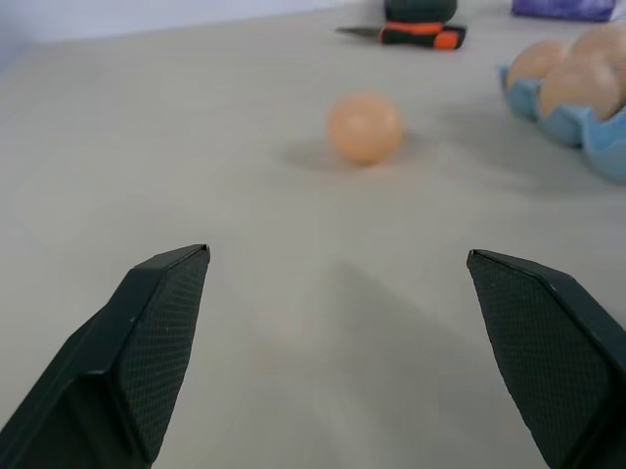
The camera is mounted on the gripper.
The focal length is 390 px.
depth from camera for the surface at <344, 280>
I'd say 16.0 cm.
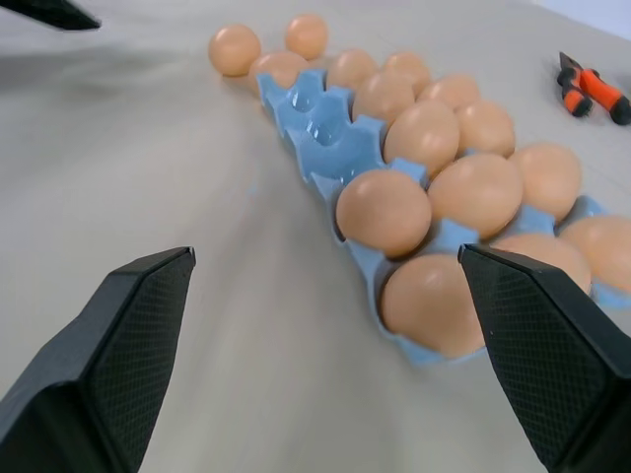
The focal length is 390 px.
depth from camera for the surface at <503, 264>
I'd say 8.3 cm.
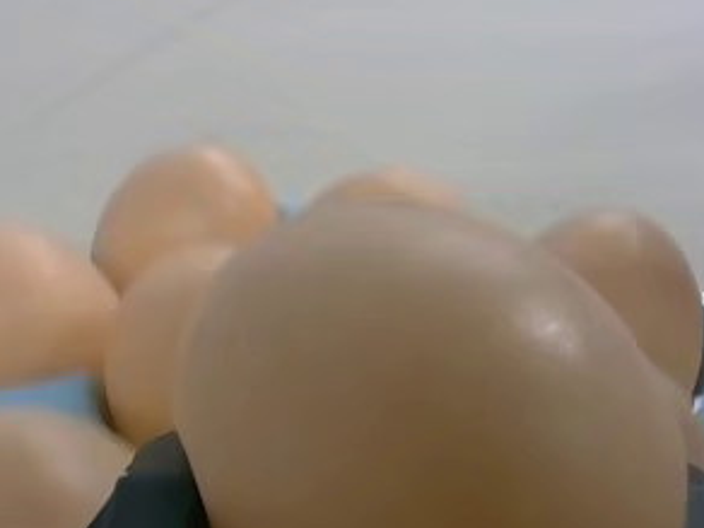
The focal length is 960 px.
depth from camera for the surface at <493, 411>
I'd say 6.6 cm.
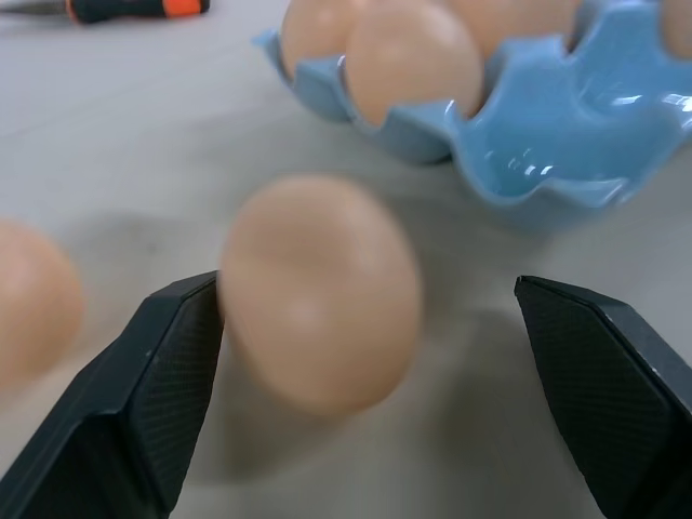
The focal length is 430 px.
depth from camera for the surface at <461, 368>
I'd say 9.5 cm.
